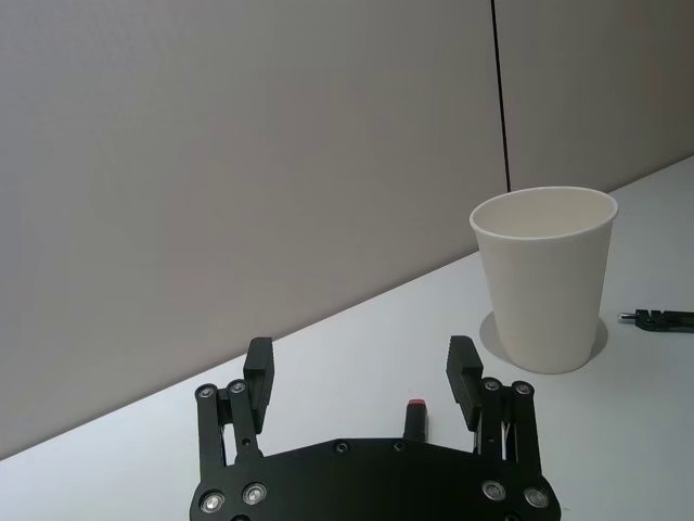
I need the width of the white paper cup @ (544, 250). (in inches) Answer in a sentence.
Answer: The real-world width of the white paper cup @ (544, 250) is close to 2.9 inches.
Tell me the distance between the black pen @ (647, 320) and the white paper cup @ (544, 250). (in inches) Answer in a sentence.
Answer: The 3D distance between the black pen @ (647, 320) and the white paper cup @ (544, 250) comes to 5.3 inches.
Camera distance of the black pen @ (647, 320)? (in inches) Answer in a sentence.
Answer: The distance between the lens and the black pen @ (647, 320) is 12.3 inches.
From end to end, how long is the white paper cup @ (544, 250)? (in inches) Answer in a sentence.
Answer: In the real world, the longest dimension of the white paper cup @ (544, 250) is about 5.2 inches.
